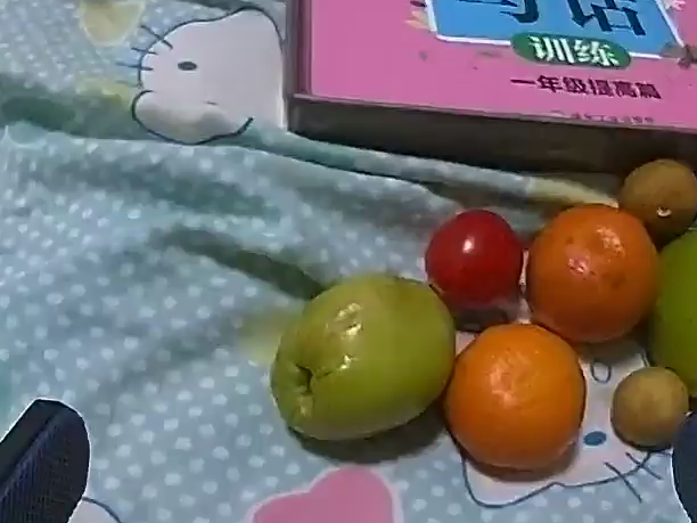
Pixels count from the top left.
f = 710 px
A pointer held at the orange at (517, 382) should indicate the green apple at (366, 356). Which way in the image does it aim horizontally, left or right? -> Left
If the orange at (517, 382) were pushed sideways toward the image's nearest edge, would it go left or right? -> Right
